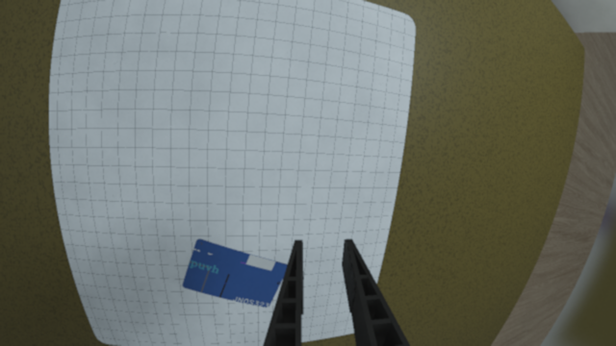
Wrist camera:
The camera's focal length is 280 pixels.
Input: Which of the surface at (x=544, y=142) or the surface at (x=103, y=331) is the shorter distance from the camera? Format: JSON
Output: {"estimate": "surface at (x=103, y=331)"}
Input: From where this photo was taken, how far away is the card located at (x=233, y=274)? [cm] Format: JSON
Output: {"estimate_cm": 23.4}
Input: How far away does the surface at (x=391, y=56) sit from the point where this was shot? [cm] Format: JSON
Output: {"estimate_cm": 22.7}
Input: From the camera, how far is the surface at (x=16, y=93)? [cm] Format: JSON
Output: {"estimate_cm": 13.9}
